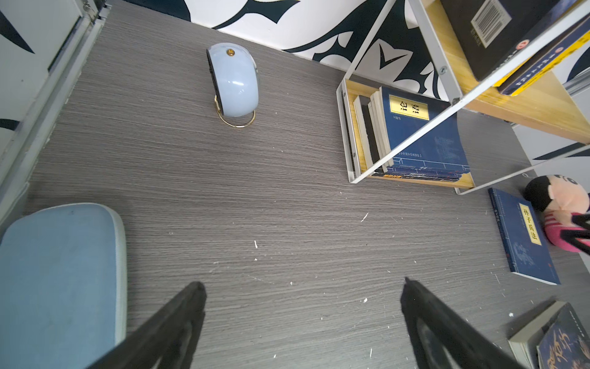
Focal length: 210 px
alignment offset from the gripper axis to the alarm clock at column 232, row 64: 3.2 inches left / 3.5 inches up
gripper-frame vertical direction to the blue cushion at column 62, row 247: down
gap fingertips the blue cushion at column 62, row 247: 8.9 inches
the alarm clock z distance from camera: 9.9 inches
